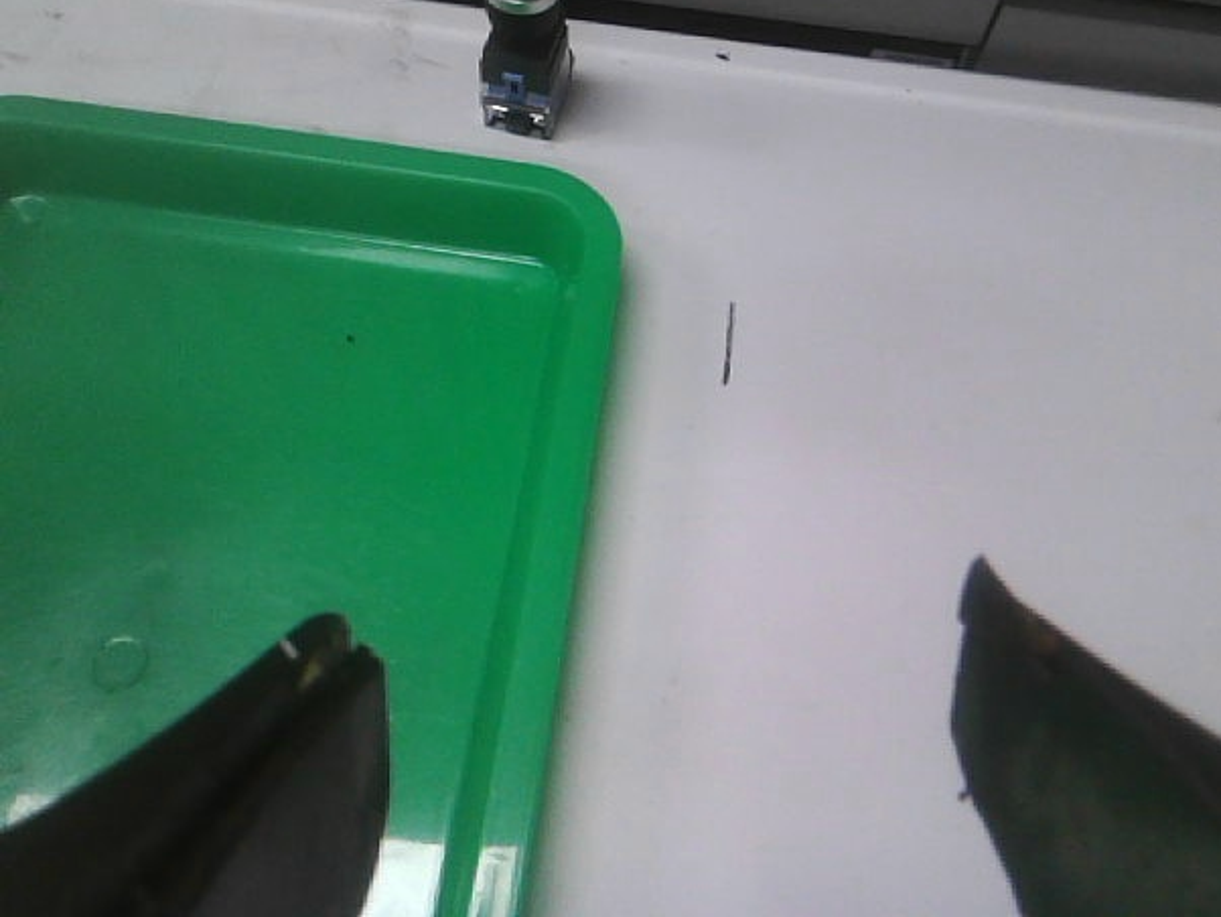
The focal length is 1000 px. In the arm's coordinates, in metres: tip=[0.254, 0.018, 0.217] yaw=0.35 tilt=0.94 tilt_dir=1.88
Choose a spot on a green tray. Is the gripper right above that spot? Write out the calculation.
Green tray: pixel (305, 364)
Spot straight below the gripper: (634, 904)
Gap right in the picture ≈ -0.116 m
Gap up in the picture ≈ 0.173 m
Picture right, in the arm's axes = (cos(yaw), sin(yaw)) = (cos(0.35), sin(0.35)) = (0.939, 0.343)
Picture up, in the arm's axes = (-sin(yaw), cos(yaw)) = (-0.343, 0.939)
Move = gap right * picture right + gap up * picture up = -0.116 * (0.939, 0.343) + 0.173 * (-0.343, 0.939) = (-0.168, 0.123) m
New position = tip + move = (0.254, 0.018) + (-0.168, 0.123) = (0.086, 0.141) m
Length of the move = sqrt((-0.168)^2 + 0.123^2) = 0.208 m
Lined up (within 0.02 m)? 0.208 >= 0.02, so no
